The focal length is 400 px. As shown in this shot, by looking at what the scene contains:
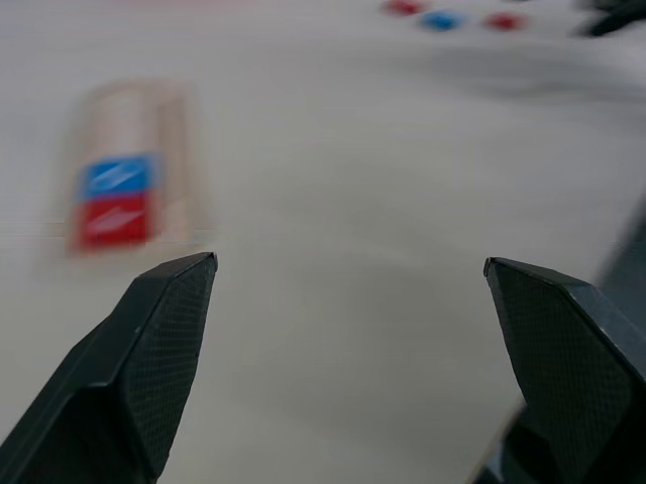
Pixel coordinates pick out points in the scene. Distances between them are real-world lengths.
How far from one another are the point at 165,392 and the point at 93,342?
16 mm

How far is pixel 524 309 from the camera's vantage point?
0.276 feet

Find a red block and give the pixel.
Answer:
(112, 220)

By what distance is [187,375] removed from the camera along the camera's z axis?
0.265ft

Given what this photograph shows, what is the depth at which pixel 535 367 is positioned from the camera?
0.259 ft

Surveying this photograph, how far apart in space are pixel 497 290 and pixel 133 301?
8.2cm

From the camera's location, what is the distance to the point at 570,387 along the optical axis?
0.068 meters

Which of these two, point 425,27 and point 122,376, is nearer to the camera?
point 122,376

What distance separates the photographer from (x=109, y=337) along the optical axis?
6.2 cm

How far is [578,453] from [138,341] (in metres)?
0.074

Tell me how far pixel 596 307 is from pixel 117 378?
77mm

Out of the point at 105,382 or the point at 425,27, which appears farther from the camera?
the point at 425,27

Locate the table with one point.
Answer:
(332,201)

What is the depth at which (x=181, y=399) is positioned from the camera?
0.255 feet

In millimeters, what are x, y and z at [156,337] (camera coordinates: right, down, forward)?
(-28, 16, 66)

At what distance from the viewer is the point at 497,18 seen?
0.429m

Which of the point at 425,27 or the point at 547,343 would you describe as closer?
the point at 547,343

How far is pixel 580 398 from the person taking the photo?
0.215 ft

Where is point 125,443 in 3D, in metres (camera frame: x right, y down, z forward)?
(-0.030, 0.031, 0.061)

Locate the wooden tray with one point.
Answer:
[132,166]
